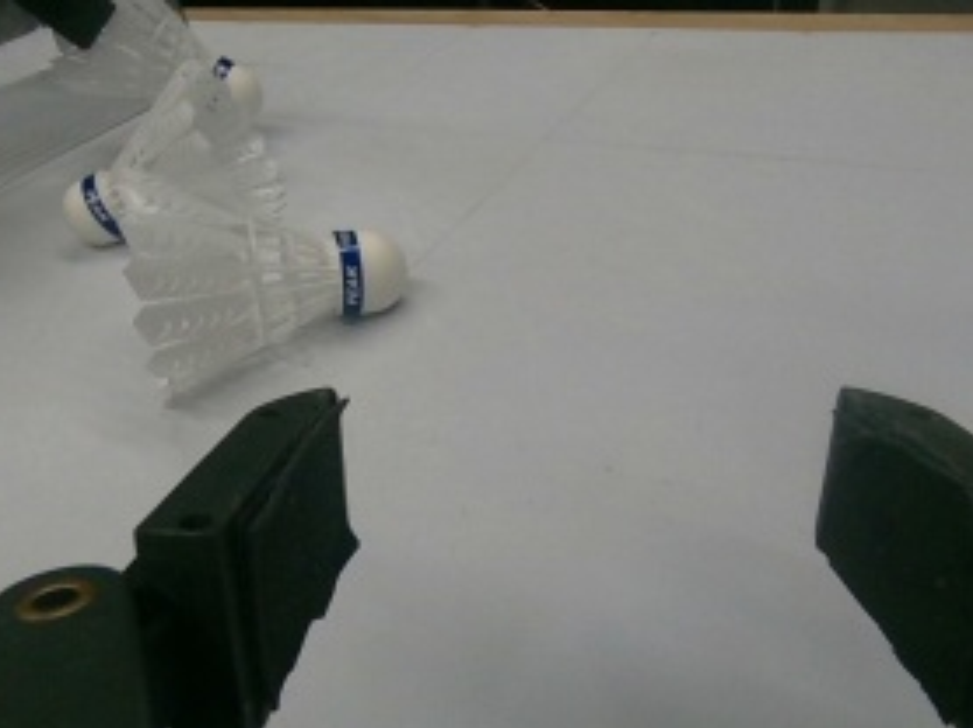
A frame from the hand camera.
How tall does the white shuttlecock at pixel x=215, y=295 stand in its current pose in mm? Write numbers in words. forty-eight millimetres
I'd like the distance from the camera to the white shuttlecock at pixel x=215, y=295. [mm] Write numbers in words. two hundred three millimetres
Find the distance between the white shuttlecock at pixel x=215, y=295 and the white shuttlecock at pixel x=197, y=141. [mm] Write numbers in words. ninety-four millimetres
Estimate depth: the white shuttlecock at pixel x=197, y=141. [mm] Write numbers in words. two hundred sixty-four millimetres
